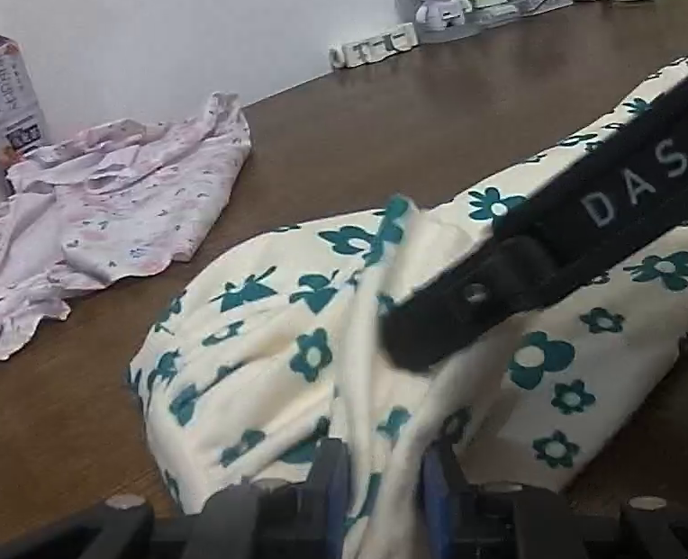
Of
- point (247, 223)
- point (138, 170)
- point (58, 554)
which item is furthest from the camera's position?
point (138, 170)

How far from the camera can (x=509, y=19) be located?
81.1cm

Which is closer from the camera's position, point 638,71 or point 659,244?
point 659,244

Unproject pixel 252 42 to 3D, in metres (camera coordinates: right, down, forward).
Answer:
(-0.110, -0.279, 0.750)

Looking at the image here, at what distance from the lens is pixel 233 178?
0.494m

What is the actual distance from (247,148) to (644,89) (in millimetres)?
313

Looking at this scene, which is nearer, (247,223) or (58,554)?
(58,554)

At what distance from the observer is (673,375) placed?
7.99 inches

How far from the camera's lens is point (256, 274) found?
0.821 feet

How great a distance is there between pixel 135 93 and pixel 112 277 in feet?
1.290

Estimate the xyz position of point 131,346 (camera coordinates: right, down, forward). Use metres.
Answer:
(-0.108, 0.033, 0.325)

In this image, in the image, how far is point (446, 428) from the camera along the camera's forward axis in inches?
6.15

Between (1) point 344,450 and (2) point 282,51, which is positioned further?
(2) point 282,51

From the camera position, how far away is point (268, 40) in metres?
0.759

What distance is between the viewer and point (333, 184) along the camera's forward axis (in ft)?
1.452

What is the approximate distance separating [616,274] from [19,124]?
1.869ft

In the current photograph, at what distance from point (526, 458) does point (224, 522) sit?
0.367 ft

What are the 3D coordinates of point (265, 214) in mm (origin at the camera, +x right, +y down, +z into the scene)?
(-51, -41, 426)

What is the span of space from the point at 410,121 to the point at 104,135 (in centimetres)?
28.3

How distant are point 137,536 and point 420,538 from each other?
0.077 m

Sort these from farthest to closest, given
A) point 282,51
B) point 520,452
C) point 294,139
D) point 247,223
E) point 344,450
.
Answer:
point 282,51 > point 294,139 > point 247,223 > point 520,452 > point 344,450

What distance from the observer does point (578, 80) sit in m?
0.518

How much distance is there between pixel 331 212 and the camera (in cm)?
40.1
